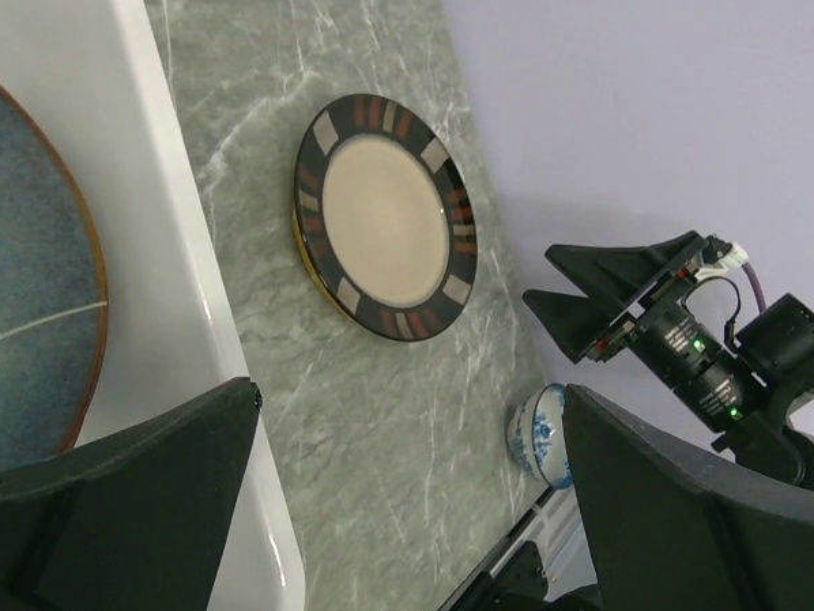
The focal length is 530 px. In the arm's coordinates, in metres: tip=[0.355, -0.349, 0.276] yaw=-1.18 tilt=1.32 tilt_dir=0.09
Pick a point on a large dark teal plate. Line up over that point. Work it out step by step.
Large dark teal plate: at (49, 261)
Spot straight below the gripper: (94, 440)
Error right in the picture: about -0.069 m
Error up in the picture: about 0.049 m
Picture right, in the arm's axes = (cos(yaw), sin(yaw)) = (cos(-1.18), sin(-1.18)) = (0.381, -0.925)
Picture up, in the arm's axes = (-sin(yaw), cos(yaw)) = (0.925, 0.381)
Move = error right * picture right + error up * picture up = -0.069 * (0.381, -0.925) + 0.049 * (0.925, 0.381) = (0.019, 0.082) m
Target = tip + move = (0.355, -0.349) + (0.019, 0.082) = (0.374, -0.267) m
Length of the move = sqrt(0.019^2 + 0.082^2) = 0.084 m
Lined up already (within 0.02 m)? 0.084 >= 0.02, so no
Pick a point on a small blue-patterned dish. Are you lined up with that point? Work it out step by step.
Small blue-patterned dish: at (534, 455)
Spot straight below the gripper: (94, 440)
Error right in the picture: about 0.400 m
Error up in the picture: about 0.016 m, ignoring height (the point only appears below the landing spot because of the viewpoint)
Picture right, in the arm's axes = (cos(yaw), sin(yaw)) = (cos(-1.18), sin(-1.18)) = (0.381, -0.925)
Picture up, in the arm's axes = (-sin(yaw), cos(yaw)) = (0.925, 0.381)
Move = error right * picture right + error up * picture up = 0.400 * (0.381, -0.925) + 0.016 * (0.925, 0.381) = (0.167, -0.364) m
Target = tip + move = (0.355, -0.349) + (0.167, -0.364) = (0.522, -0.713) m
Length of the move = sqrt(0.167^2 + (-0.364)^2) = 0.400 m
Lined up (within 0.02 m)? 0.400 >= 0.02, so no
